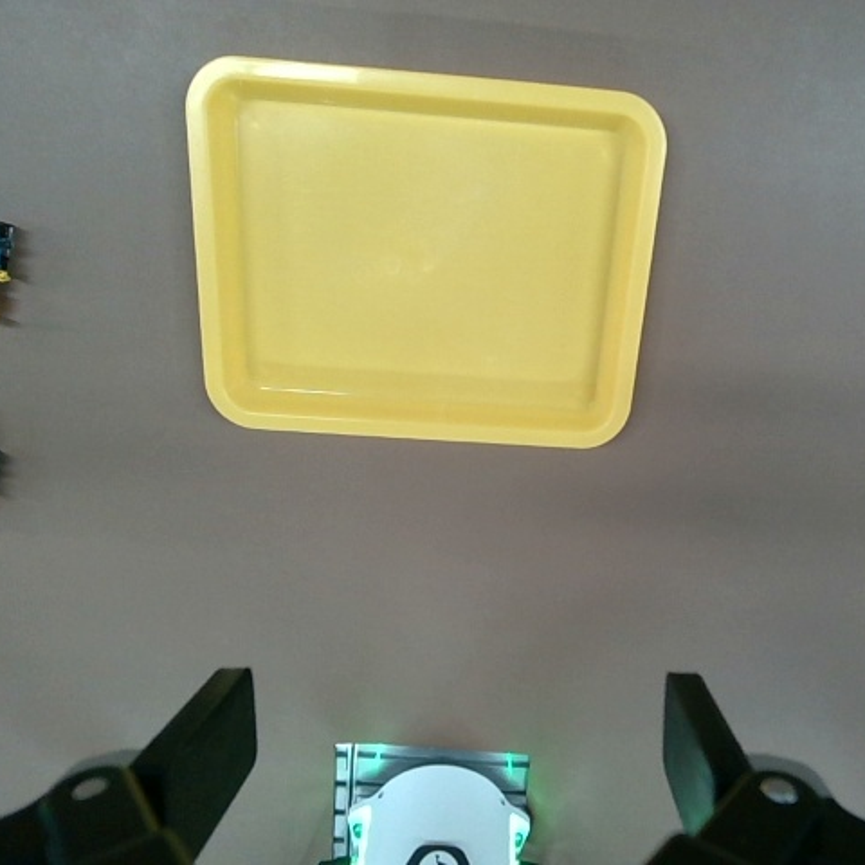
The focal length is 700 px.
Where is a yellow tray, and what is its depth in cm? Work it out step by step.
Location: (422, 253)
Endpoints: (195, 238), (648, 278)
Size in pixels = sqrt((648 - 195)^2 + (278 - 238)^2) = 455 px
Physical size: about 33.2 cm
Depth = focal length * physical size / size in pixels = 700 * 33.2 / 455 = 51.1 cm
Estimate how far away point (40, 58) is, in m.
0.483
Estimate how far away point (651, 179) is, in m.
0.500
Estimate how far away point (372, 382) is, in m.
0.570
